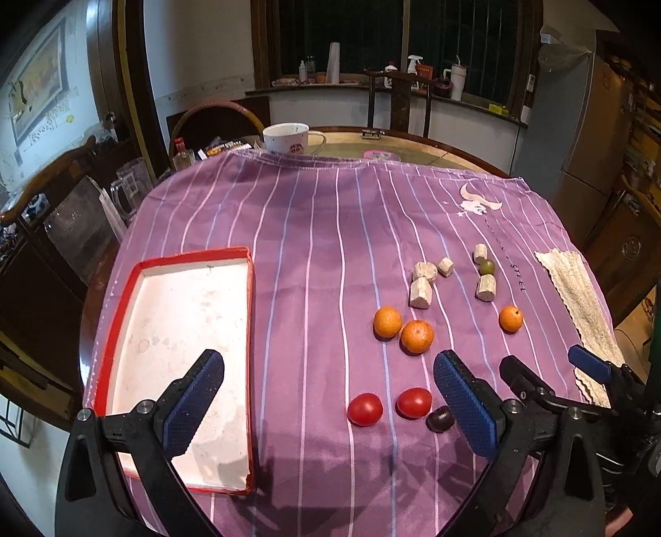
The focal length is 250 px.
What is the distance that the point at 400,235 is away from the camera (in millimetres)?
382

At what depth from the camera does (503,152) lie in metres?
1.36

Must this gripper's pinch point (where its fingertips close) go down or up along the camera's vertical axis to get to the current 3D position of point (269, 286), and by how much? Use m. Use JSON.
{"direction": "up", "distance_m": 0.024}

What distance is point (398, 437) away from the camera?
20.3 centimetres

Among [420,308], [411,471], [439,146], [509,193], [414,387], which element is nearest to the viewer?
[411,471]

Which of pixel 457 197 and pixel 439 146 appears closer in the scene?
pixel 457 197

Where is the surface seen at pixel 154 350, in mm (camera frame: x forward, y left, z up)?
(255, 220, -91)

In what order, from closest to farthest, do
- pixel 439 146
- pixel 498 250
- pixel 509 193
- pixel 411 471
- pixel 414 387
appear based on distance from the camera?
pixel 411 471 < pixel 414 387 < pixel 498 250 < pixel 509 193 < pixel 439 146

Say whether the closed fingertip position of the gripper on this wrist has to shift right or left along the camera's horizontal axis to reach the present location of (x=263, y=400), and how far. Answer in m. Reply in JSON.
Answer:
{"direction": "left", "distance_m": 0.066}

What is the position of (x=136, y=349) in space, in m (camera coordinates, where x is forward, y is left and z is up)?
(0.254, 0.252, -0.094)

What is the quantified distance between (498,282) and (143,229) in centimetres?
60.3

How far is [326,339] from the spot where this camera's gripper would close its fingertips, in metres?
0.15

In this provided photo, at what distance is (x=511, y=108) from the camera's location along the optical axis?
1156 millimetres

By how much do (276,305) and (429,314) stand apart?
0.19m

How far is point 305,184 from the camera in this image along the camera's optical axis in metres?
0.50

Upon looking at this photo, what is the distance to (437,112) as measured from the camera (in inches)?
49.42

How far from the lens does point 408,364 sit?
255 mm

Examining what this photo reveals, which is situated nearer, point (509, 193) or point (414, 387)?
point (414, 387)

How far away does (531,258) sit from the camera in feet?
1.19

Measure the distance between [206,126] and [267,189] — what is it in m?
1.44

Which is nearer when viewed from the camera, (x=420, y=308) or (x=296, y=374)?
(x=296, y=374)

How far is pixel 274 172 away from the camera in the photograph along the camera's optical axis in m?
0.50

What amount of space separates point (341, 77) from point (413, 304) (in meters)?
1.61

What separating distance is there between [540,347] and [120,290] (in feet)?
2.11

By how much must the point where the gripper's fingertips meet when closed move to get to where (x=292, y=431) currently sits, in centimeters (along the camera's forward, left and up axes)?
(7.8, 3.5, -11.2)

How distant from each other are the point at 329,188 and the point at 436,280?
276 mm

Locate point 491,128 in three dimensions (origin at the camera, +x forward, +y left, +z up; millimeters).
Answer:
(1252, -1116, 1029)
